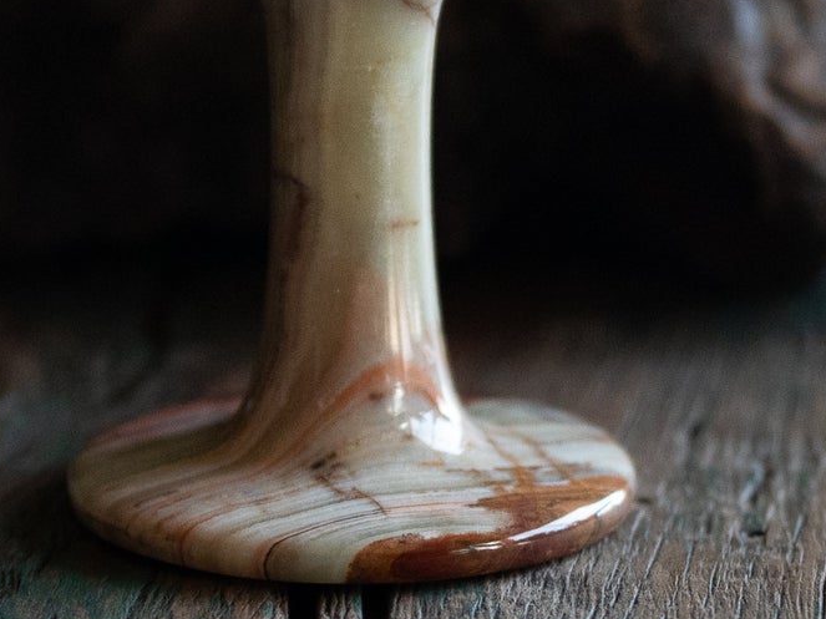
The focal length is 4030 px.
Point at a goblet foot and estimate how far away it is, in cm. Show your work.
Pixel: (353, 496)
Edges: (74, 496), (632, 491)
Span in the image = sqrt((632 - 74)**2 + (496 - 491)**2) = 558 px
Actual span ~ 5.7 cm
Depth = focal length * actual span / span in the image = 4030 * 5.7 / 558 = 41.2 cm
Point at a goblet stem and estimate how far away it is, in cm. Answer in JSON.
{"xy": [353, 304], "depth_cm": 41.1}
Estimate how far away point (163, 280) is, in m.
0.50
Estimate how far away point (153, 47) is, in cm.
48.1
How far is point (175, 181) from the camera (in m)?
0.49
